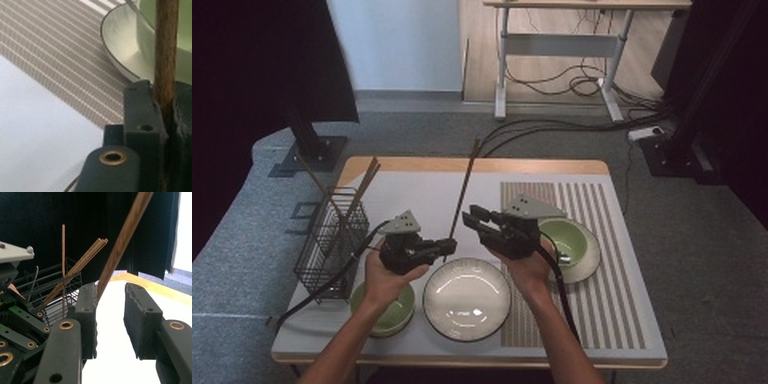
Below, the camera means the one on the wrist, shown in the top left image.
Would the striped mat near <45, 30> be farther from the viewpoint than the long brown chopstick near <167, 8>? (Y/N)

Y

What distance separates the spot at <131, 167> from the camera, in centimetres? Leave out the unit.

7.2

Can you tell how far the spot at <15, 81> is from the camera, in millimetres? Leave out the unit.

329

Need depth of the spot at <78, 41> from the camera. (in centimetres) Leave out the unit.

38.9

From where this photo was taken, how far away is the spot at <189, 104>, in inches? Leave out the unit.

3.8

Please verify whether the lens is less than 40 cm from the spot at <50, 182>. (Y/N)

Y

